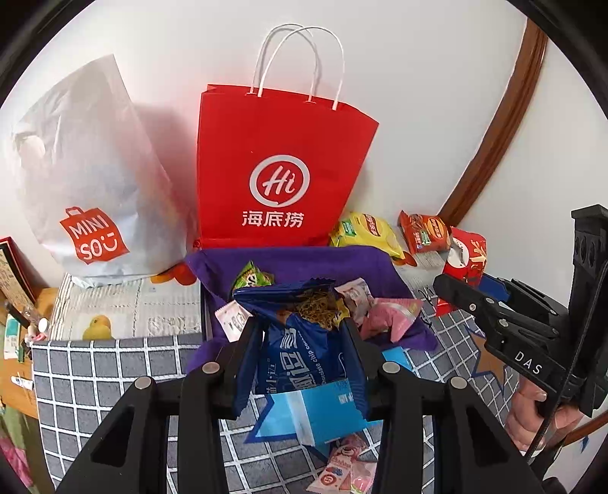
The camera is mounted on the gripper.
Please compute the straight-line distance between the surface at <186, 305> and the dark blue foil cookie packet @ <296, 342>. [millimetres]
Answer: 264 mm
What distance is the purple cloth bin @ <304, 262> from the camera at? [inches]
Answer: 16.1 in
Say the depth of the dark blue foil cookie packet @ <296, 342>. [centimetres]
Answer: 10.7 cm
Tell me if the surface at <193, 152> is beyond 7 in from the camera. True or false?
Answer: true
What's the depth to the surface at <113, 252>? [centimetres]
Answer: 24.4 cm
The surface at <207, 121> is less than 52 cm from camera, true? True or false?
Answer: true
